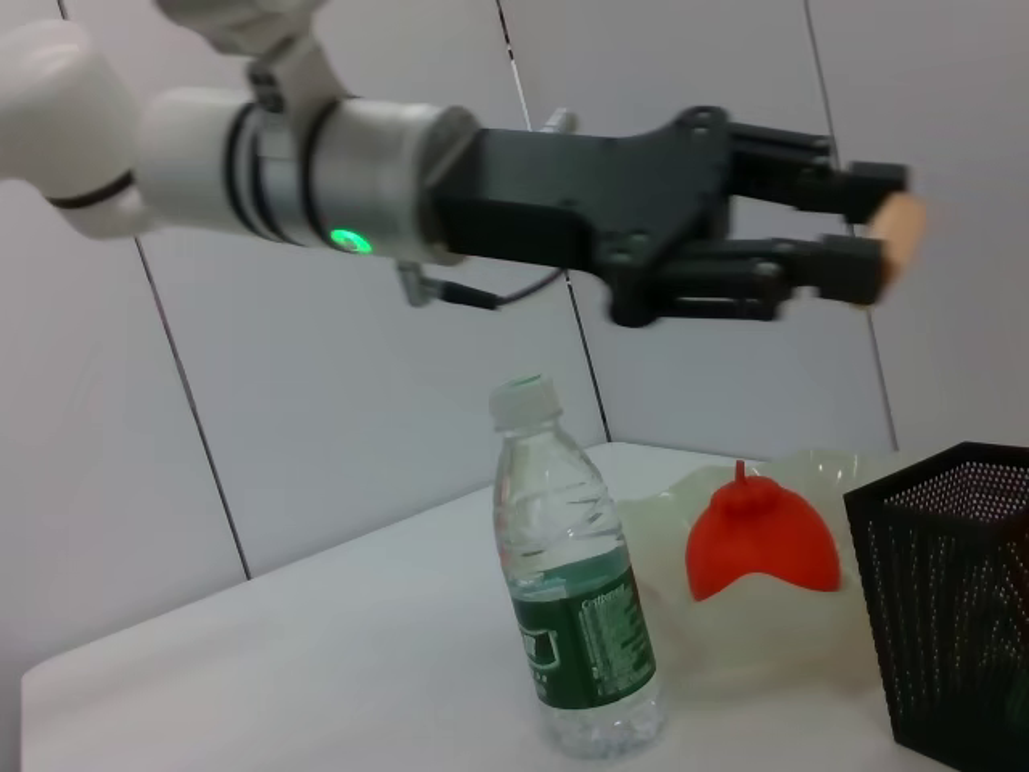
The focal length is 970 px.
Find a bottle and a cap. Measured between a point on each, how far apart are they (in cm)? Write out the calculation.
Bottle: pixel (563, 550), depth ~ 43.3 cm
Cap: pixel (526, 401), depth ~ 43.3 cm
Offset in the image plane ~ 6.9 cm
Depth offset = 43.3 - 43.3 = 0.0 cm
Distance = sqrt(offset in the image plane**2 + depth offset**2) = sqrt(6.9**2 + 0.0**2) = 6.9 cm
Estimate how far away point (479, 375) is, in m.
1.003
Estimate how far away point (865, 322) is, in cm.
70.6
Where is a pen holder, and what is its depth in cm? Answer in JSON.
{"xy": [941, 526], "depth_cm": 35.0}
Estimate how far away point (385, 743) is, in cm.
52.3
